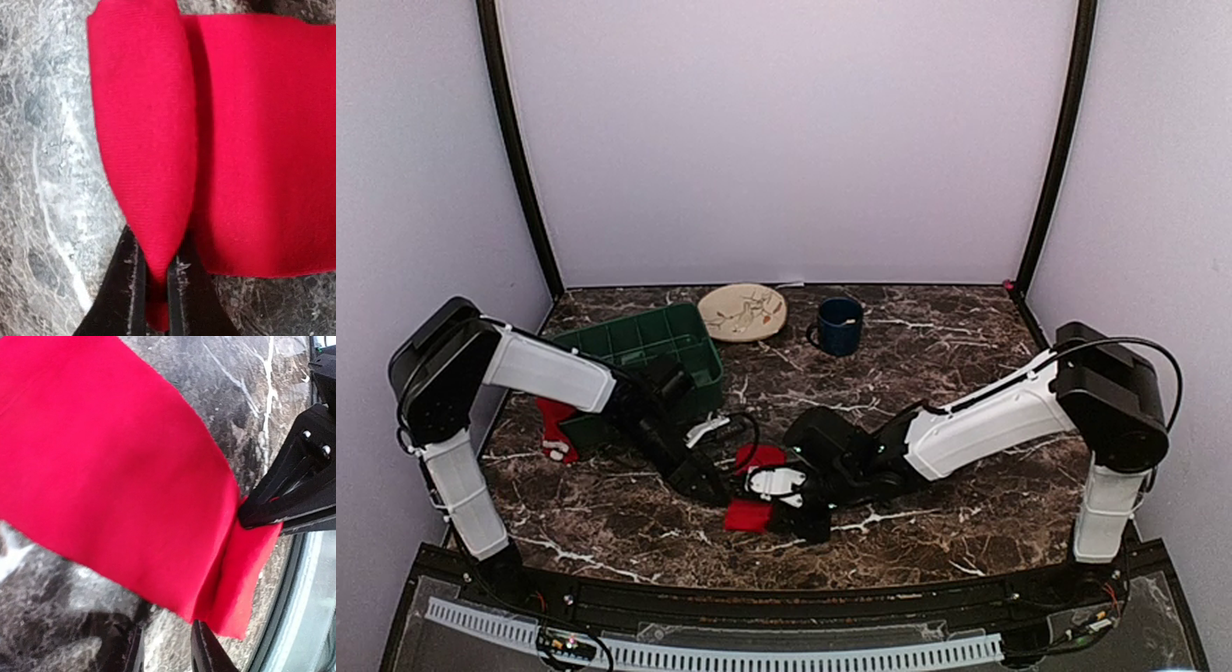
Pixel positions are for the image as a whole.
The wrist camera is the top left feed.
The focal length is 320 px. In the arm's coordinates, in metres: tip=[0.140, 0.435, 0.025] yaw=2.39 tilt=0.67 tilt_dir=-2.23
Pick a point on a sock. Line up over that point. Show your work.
Sock: pixel (311, 156)
Where the gripper would land: (160, 227)
Error right in the picture: about 0.045 m
Error up in the picture: about 0.022 m
Picture right, in the arm's axes = (cos(yaw), sin(yaw)) = (cos(2.39), sin(2.39)) = (-0.731, 0.683)
Picture up, in the arm's axes = (-sin(yaw), cos(yaw)) = (-0.683, -0.731)
Move = error right * picture right + error up * picture up = 0.045 * (-0.731, 0.683) + 0.022 * (-0.683, -0.731) = (-0.048, 0.015) m
Target = tip + move = (0.140, 0.435) + (-0.048, 0.015) = (0.092, 0.450) m
Length of the move = sqrt((-0.048)^2 + 0.015^2) = 0.050 m
Lined up before the move (within 0.02 m)? 0.050 >= 0.02, so no
